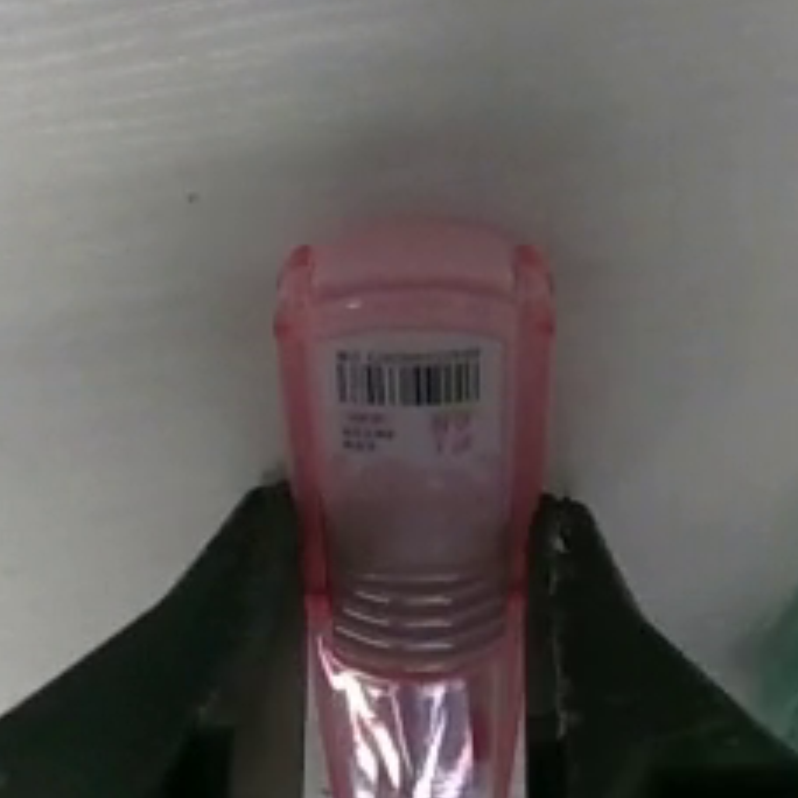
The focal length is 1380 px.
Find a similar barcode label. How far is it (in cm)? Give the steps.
Position in the image: (372, 376)
Edge pixels: (337, 379), (481, 379)
Apparent size = 481 − 337 = 144 px
Physical size ≈ 1.3 cm
Distance from the camera = focal length × physical size ÷ apparent size = 1380 × 1.3 ÷ 144 = 12.5 cm
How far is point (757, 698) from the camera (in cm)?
16.7
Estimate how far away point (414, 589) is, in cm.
14.0
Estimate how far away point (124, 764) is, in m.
0.077
